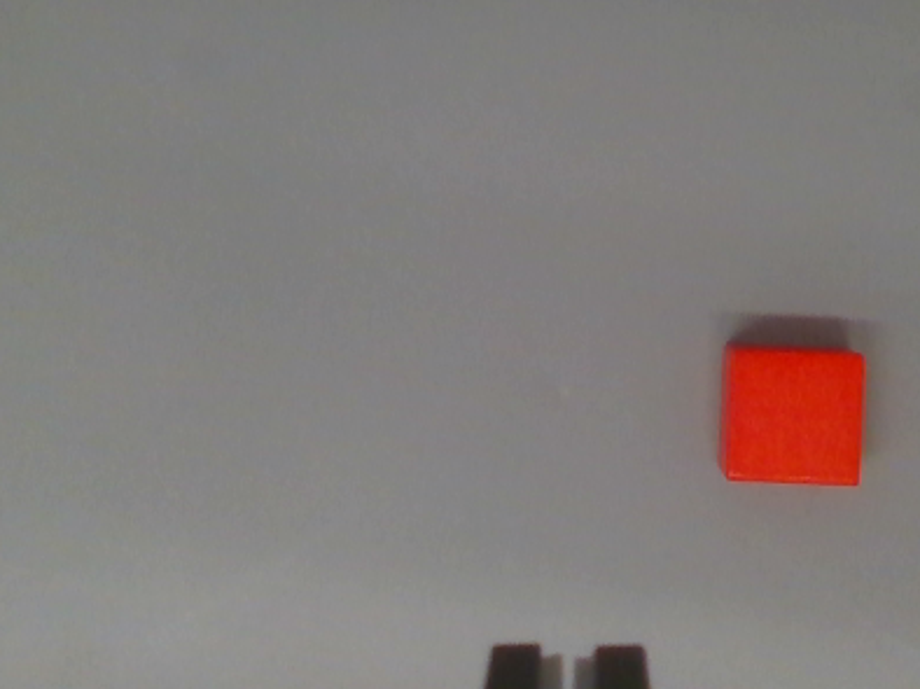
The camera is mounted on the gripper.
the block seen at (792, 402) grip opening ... 46 millimeters
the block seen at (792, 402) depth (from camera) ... 470 millimeters
